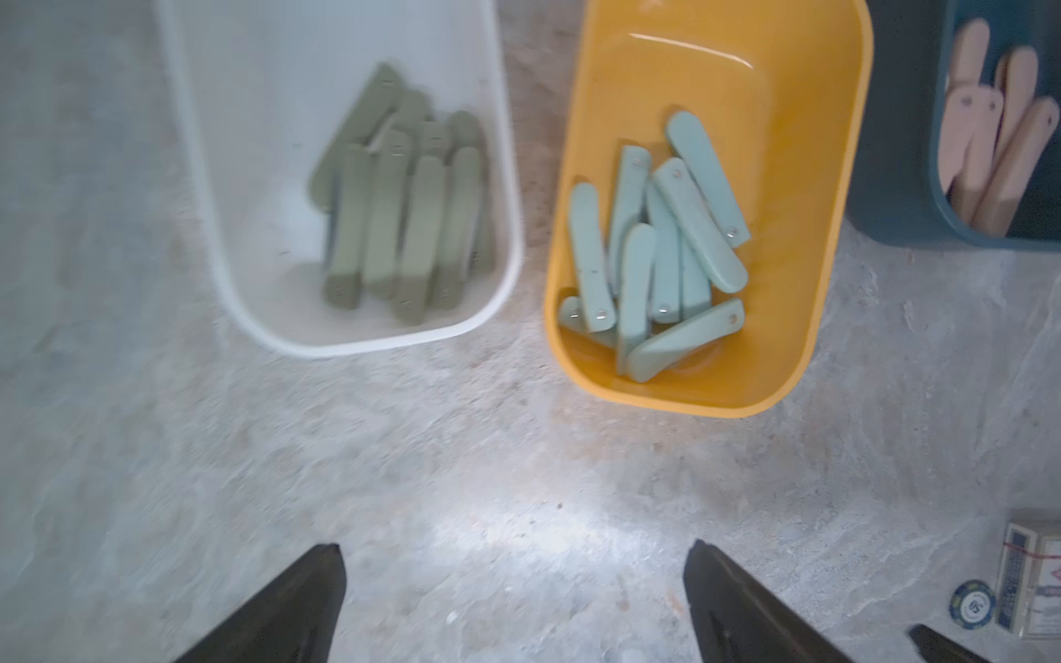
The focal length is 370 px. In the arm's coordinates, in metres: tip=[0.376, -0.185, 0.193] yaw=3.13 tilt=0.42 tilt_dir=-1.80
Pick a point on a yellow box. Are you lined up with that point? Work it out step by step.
Yellow box: pixel (775, 172)
Spot straight below the gripper: (494, 404)
Gap right in the image ≈ 0.192 m
Gap up in the image ≈ 0.152 m
Image right, in the arm's axes = (cos(yaw), sin(yaw)) = (cos(3.13), sin(3.13)) = (-1.000, 0.012)
Image up, in the arm's axes = (-sin(yaw), cos(yaw)) = (-0.012, -1.000)
Move = gap right · image right + gap up · image up = 0.192 · (-1.000, 0.012) + 0.152 · (-0.012, -1.000) = (-0.194, -0.150) m
Target = tip + move = (0.376, -0.185) + (-0.194, -0.150) = (0.182, -0.335) m
Length of the move = √((-0.194)² + (-0.150)²) = 0.245 m
Lined up (within 0.02 m)? 0.245 ≥ 0.02, so no
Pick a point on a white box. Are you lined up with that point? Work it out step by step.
White box: pixel (257, 143)
Spot straight below the gripper: (494, 404)
Gap right in the image ≈ -0.150 m
Gap up in the image ≈ 0.163 m
Image right, in the arm's axes = (cos(yaw), sin(yaw)) = (cos(3.13), sin(3.13)) = (-1.000, 0.012)
Image up, in the arm's axes = (-sin(yaw), cos(yaw)) = (-0.012, -1.000)
Move = gap right · image right + gap up · image up = -0.150 · (-1.000, 0.012) + 0.163 · (-0.012, -1.000) = (0.148, -0.165) m
Target = tip + move = (0.376, -0.185) + (0.148, -0.165) = (0.524, -0.350) m
Length of the move = √(0.148² + (-0.165)²) = 0.222 m
Lined up (within 0.02 m)? 0.222 ≥ 0.02, so no
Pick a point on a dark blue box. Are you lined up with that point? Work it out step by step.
Dark blue box: pixel (896, 143)
Spot straight below the gripper: (494, 404)
Gap right in the image ≈ 0.249 m
Gap up in the image ≈ 0.161 m
Image right, in the arm's axes = (cos(yaw), sin(yaw)) = (cos(3.13), sin(3.13)) = (-1.000, 0.012)
Image up, in the arm's axes = (-sin(yaw), cos(yaw)) = (-0.012, -1.000)
Move = gap right · image right + gap up · image up = 0.249 · (-1.000, 0.012) + 0.161 · (-0.012, -1.000) = (-0.251, -0.158) m
Target = tip + move = (0.376, -0.185) + (-0.251, -0.158) = (0.125, -0.343) m
Length of the move = √((-0.251)² + (-0.158)²) = 0.297 m
Lined up (within 0.02 m)? 0.297 ≥ 0.02, so no
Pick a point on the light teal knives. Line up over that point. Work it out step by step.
Light teal knives: pixel (660, 246)
Spot straight below the gripper: (494, 404)
Gap right in the image ≈ 0.113 m
Gap up in the image ≈ 0.104 m
Image right, in the arm's axes = (cos(yaw), sin(yaw)) = (cos(3.13), sin(3.13)) = (-1.000, 0.012)
Image up, in the arm's axes = (-sin(yaw), cos(yaw)) = (-0.012, -1.000)
Move = gap right · image right + gap up · image up = 0.113 · (-1.000, 0.012) + 0.104 · (-0.012, -1.000) = (-0.114, -0.103) m
Target = tip + move = (0.376, -0.185) + (-0.114, -0.103) = (0.262, -0.288) m
Length of the move = √((-0.114)² + (-0.103)²) = 0.154 m
Lined up before moving (within 0.02 m)? 0.154 ≥ 0.02, so no
